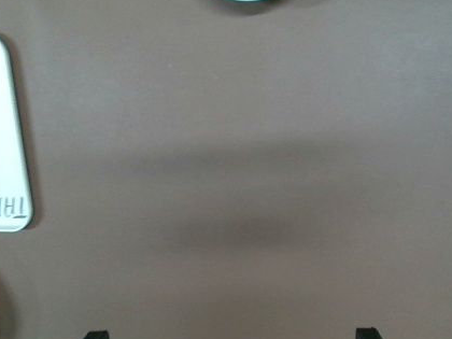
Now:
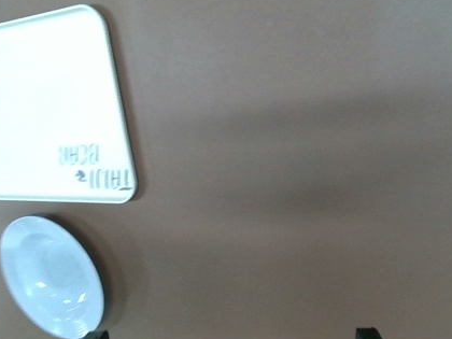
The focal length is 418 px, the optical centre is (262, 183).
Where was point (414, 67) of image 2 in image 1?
[294, 111]
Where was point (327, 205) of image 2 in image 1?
[220, 231]
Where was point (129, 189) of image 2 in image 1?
[24, 218]
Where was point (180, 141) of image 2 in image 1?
[80, 170]
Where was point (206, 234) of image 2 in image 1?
[103, 261]
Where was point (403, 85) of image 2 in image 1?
[284, 126]
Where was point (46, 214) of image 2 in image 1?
out of view
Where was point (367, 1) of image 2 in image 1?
[255, 53]
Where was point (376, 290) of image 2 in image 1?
[264, 310]
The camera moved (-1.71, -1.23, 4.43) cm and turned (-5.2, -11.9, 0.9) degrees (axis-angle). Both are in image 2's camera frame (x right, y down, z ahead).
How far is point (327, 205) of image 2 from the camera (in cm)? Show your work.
In image 1: (220, 231)
Lens distortion: small
Without the rotation = (220, 231) rotated by (5.2, 11.9, -0.9) degrees = (308, 193)
Shift in x = 308 - 327 = -19 px
Pixels from centre = 308 - 262 = 46 px
Depth = (focal length * move right - pixels from centre * move ahead) / shift = (418 * (-1.71) - 46 * 4.43) / (-19) = (-714.78 - 203.78) / (-19) = -918.56 / (-19) = 48.3 cm
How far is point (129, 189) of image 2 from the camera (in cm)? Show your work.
In image 1: (24, 218)
Lens distortion: small
Without the rotation = (24, 218) rotated by (5.2, 11.9, -0.9) degrees = (129, 181)
Shift in y = 181 - 189 = -8 px, too small to triangulate
Depth ≈ 58.6 cm
